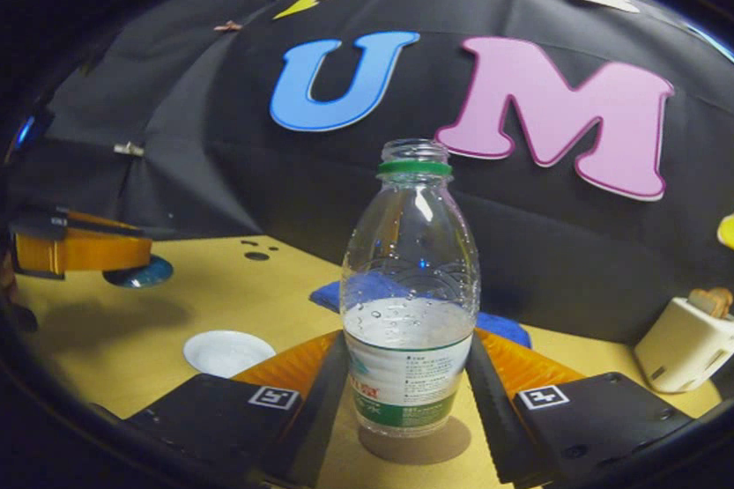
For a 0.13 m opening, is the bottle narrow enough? yes
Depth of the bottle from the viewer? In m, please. about 0.112 m
